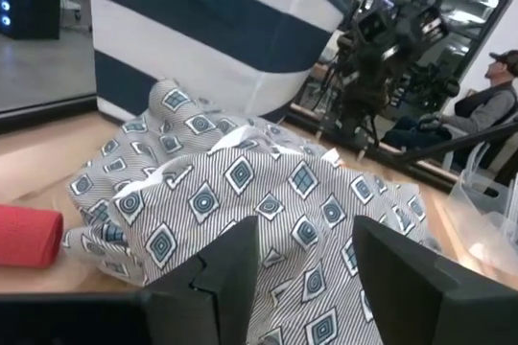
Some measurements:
Prompt: Going 4 centimetres along the direction the fingers point: short of the garment at (178,178) still? Return a boolean.
Response: True

Prompt: From the wrist camera's point of view, how high or low is the red roll relative to the gripper's aim? Roughly is fine.
Response: Down 5 centimetres

Prompt: Relative to the hand, does the red roll fall on the left or right?
Response: Left

Prompt: From the tips of the fingers, how far forward along the approach axis is the red roll? Roughly is fine.
Response: 8 centimetres

